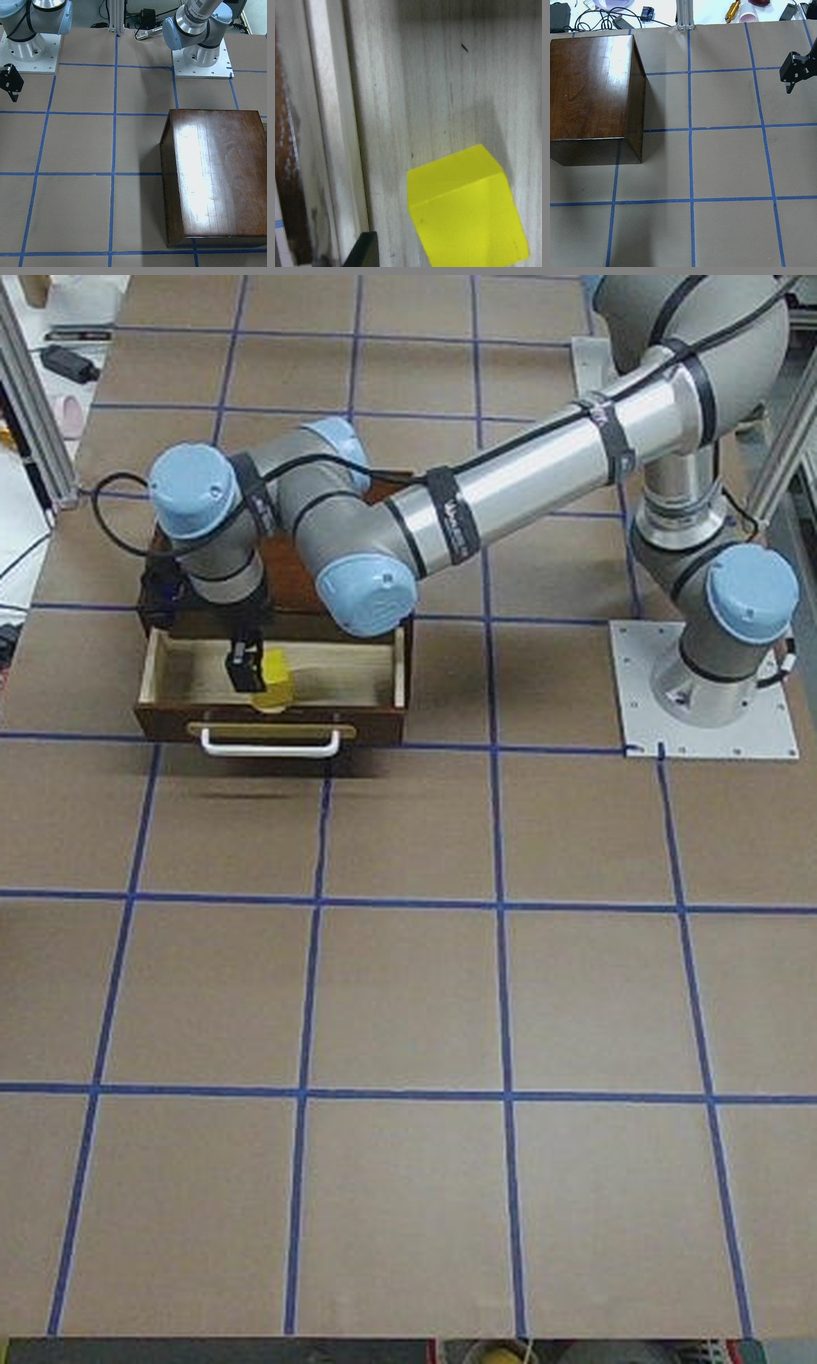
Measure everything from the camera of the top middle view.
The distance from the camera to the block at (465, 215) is six inches.
